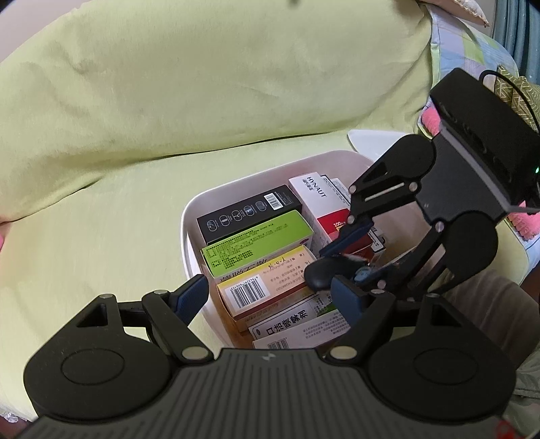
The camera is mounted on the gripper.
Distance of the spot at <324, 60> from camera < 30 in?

yes

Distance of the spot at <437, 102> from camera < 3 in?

no

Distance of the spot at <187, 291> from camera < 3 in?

no

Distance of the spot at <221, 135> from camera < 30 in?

yes

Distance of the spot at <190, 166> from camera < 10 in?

no

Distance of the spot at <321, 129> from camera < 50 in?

yes

